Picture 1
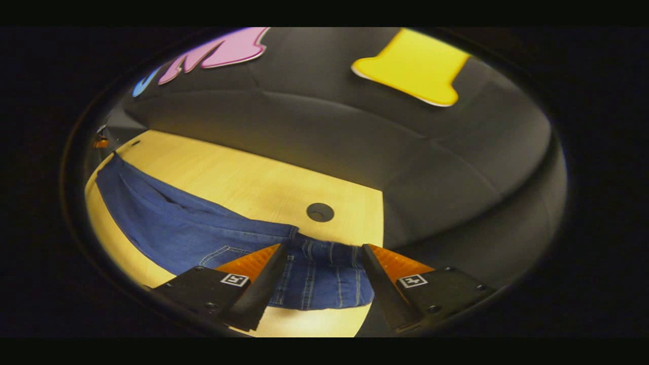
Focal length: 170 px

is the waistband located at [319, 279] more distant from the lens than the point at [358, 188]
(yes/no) no
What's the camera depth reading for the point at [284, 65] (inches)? Close to 6.8 inches.
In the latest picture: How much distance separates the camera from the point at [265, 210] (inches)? 11.6 inches or so.
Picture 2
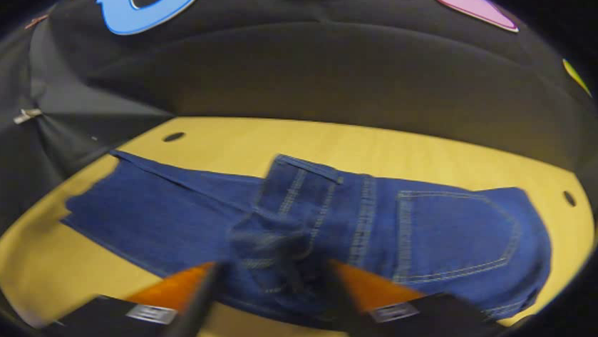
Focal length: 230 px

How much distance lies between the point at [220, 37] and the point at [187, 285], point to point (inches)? I'd say 16.8 inches.
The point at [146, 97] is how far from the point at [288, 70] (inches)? I get 14.6 inches.
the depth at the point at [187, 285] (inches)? I'd estimate 3.7 inches.
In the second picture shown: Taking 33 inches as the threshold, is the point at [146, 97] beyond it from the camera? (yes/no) no
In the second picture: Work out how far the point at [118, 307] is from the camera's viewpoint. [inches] Somewhere near 2.0 inches.
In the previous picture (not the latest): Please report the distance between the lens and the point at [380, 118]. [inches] It's about 9.1 inches away.
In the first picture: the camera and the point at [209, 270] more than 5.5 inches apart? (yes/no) no
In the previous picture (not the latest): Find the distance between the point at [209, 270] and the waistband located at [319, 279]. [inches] They're about 6.7 inches apart.
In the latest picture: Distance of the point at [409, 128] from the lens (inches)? Approximately 14.9 inches.
